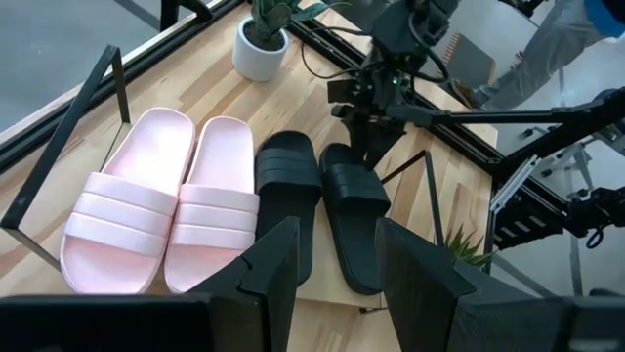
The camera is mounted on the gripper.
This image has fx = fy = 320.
Along the gripper's pointing direction, would the black slide at (356, 201) lie beyond a 30 in advance? Reply YES or NO. NO
how much further forward from the jaw tips to the wide black strap at (285, 166)
Answer in inches. 12.7
Which side would I find the pink slide at (118, 226) on relative to my fingers, left or right? left
Align with the black slide at (356, 201): left or right? right
Sideways adjustment for the wide black strap at (285, 166) (inches)? Positive means right. -2.0
What forward advance puts the fingertips level with the pink slide at (118, 226) (inches)? 7.6
